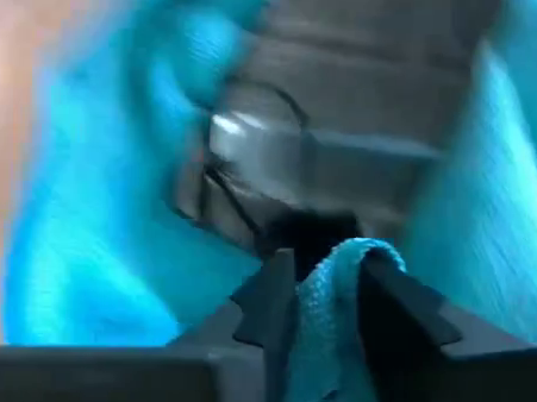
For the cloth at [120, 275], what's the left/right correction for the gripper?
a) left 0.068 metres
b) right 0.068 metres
a

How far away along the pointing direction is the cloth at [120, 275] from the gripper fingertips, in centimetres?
1.3 centimetres

